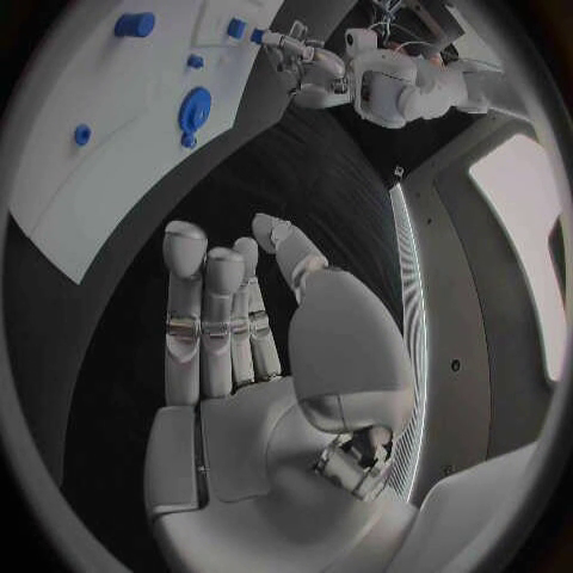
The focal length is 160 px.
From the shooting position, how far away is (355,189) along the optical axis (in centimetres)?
174.9

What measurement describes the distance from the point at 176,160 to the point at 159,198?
0.07 meters

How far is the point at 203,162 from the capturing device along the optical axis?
31.0 centimetres

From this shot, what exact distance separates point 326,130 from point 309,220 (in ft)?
5.36

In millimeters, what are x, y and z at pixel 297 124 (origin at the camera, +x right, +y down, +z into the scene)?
(174, -1482, 1516)

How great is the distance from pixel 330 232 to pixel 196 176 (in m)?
1.09

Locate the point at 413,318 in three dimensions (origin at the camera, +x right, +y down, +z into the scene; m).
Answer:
(1.685, 0.343, 1.664)

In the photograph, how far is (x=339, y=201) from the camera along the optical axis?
1454 mm

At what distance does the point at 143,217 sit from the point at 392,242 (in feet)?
8.58

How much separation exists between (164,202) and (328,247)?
1085 mm

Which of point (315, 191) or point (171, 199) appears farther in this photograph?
point (315, 191)

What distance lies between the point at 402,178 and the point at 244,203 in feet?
11.40

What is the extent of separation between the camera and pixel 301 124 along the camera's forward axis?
1564mm

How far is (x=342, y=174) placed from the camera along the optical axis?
1.67 metres

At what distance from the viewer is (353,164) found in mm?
2020

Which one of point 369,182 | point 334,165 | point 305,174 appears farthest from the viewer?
point 369,182

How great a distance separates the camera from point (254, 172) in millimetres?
1028

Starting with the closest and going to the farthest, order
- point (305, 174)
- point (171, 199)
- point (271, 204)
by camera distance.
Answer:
point (171, 199), point (271, 204), point (305, 174)

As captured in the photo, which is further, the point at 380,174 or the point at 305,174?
the point at 380,174

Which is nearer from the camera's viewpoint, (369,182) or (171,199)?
(171,199)

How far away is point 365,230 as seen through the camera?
158.5cm

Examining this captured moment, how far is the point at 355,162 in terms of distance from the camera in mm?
2063

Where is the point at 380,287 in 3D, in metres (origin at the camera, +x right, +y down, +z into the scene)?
(0.983, 0.017, 1.461)
